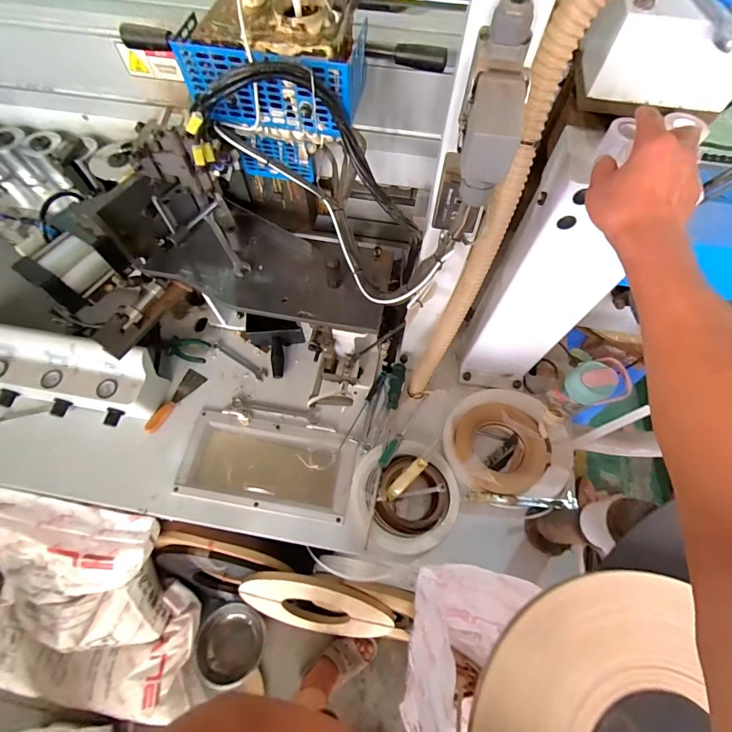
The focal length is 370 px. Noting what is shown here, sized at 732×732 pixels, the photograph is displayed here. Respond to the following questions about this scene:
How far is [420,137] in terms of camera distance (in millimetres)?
631

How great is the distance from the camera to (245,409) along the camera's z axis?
88.9 cm

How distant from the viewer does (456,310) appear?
2.345 ft

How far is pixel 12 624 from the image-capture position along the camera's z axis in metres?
1.04

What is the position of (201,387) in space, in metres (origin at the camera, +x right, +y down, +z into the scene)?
(-0.401, 0.051, 0.909)

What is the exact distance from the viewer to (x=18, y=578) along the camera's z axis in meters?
0.91

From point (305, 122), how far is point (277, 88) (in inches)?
1.72

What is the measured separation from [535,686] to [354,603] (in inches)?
28.51

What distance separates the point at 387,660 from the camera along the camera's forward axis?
1.17 metres

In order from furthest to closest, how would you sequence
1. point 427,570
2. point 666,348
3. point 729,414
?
point 427,570, point 666,348, point 729,414

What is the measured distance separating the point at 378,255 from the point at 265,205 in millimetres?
245

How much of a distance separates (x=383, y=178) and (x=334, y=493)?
2.126ft

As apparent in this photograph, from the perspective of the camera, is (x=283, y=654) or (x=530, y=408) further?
(x=283, y=654)

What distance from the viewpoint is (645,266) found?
0.29 metres

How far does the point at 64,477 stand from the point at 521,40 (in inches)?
44.25

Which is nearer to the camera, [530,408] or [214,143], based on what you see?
[214,143]

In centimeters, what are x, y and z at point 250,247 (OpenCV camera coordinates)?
(-20.8, -21.3, 67.0)

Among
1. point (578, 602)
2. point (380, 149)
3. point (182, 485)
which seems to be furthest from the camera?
point (182, 485)

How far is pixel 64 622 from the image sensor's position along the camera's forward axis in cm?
91.0

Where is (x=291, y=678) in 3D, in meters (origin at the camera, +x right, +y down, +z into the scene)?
(-0.225, 0.939, 1.116)

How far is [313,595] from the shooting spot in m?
1.03

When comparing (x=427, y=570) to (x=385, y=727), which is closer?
(x=427, y=570)

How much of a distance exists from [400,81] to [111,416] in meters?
0.86
